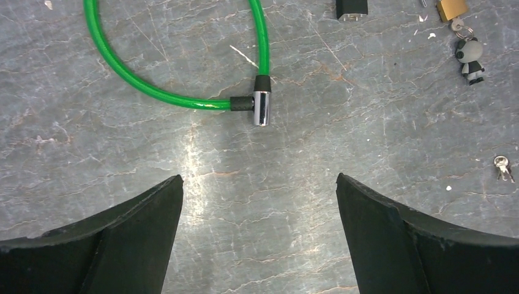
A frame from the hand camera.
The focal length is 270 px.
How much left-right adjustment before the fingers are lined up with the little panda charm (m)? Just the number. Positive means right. 0.257
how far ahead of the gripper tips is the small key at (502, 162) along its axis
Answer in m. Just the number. 0.131
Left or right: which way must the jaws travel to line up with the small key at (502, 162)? right
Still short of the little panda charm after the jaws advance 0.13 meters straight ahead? Yes
